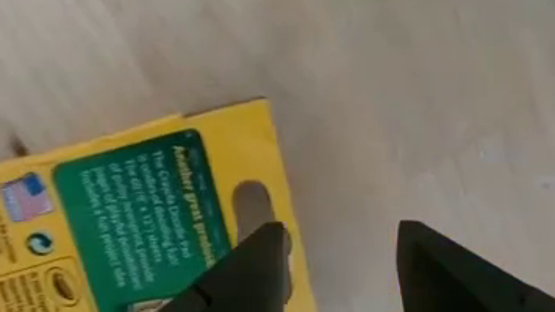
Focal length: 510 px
Can you confirm the jaws are lined up with the yellow-and-green packet @ (55,256) to within 3.7 cm?
=> no
From this vantage point, how far off is the yellow-and-green packet @ (55,256)? Use cm.
=> It's 11.8 cm away.
